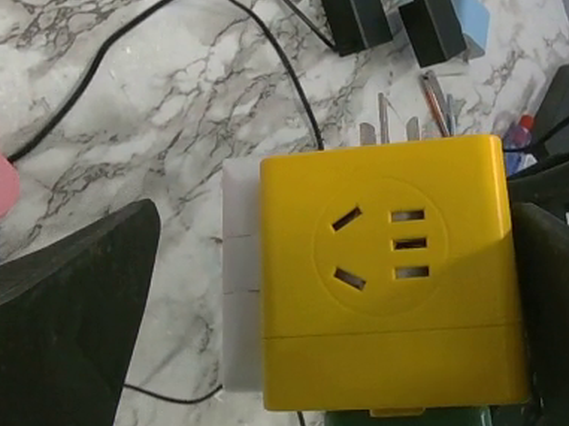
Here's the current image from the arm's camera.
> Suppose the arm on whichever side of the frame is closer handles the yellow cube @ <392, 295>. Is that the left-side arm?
no
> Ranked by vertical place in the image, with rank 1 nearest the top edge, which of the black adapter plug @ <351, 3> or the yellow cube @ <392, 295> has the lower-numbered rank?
the black adapter plug
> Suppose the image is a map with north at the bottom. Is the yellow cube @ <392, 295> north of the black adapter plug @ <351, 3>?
yes
